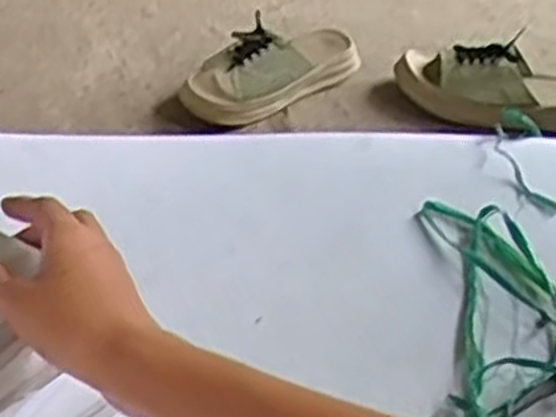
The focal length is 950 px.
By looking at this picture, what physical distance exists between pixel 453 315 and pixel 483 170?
21.3 cm

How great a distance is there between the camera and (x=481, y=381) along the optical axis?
71.7cm

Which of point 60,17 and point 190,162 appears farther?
point 60,17

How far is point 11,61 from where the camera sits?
3.814 feet

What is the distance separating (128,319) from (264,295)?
0.424 m

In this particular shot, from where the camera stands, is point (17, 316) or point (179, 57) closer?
point (17, 316)

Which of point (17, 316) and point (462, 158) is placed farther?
point (462, 158)

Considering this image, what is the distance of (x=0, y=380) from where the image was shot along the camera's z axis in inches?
18.45

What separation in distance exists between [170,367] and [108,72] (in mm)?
878

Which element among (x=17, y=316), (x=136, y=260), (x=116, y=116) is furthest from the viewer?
(x=116, y=116)

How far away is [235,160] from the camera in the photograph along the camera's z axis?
903 millimetres

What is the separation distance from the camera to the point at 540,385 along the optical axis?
0.707 meters

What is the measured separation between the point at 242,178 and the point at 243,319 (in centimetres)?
16.6

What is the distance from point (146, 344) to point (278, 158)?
564 millimetres

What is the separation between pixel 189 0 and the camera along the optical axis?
1322mm

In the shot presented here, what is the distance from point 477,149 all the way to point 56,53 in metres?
0.552

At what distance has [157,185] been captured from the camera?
0.862 meters

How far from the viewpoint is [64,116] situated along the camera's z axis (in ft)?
3.571

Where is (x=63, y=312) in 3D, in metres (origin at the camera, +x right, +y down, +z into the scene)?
(-0.086, 0.042, 0.374)

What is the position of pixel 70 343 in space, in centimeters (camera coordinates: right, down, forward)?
(-8.1, 5.3, 36.5)

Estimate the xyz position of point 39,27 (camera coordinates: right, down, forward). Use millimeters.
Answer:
(-314, -239, 1236)

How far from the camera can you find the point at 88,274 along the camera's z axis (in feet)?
1.276

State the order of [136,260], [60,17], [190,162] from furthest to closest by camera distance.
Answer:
[60,17] > [190,162] > [136,260]
